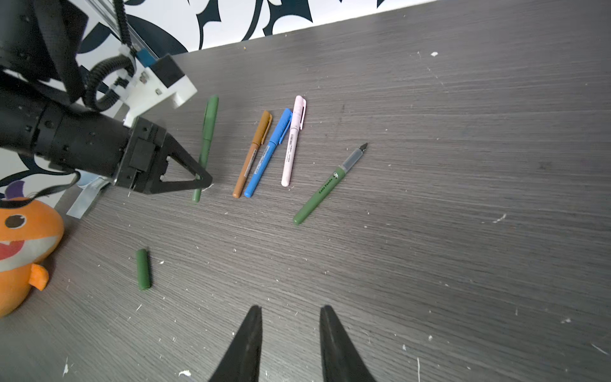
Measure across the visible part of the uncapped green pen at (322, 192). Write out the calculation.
Physical size ≈ 12.4 cm
Edges: (295, 223), (366, 143)
Size in the image = √((366 - 295)² + (223 - 143)²) = 107 px
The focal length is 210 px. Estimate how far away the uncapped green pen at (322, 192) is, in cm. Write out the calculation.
Depth = focal length × physical size / size in the image = 210 × 12.4 / 107 = 24.3 cm
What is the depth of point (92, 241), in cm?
39.4
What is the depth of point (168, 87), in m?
0.238
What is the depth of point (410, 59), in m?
0.294
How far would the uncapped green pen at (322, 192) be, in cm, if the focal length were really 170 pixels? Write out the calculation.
Depth = focal length × physical size / size in the image = 170 × 12.4 / 107 = 19.7 cm
